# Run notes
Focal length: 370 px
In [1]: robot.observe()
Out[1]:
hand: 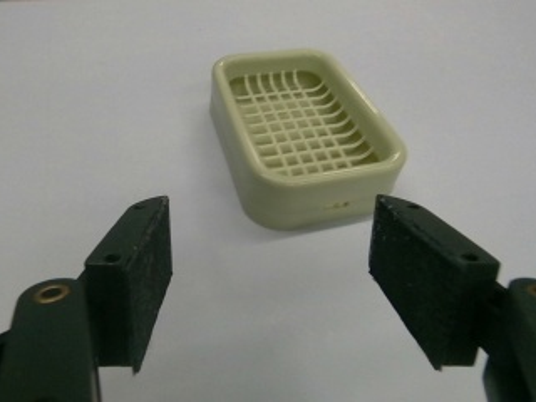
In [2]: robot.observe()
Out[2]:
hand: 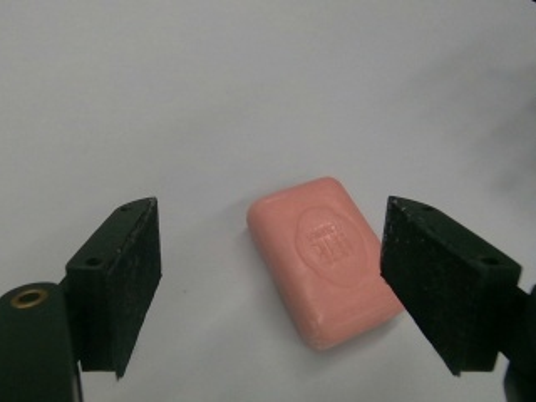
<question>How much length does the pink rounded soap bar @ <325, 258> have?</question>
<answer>75 mm.</answer>
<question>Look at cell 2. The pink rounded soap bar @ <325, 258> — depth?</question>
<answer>167 mm.</answer>
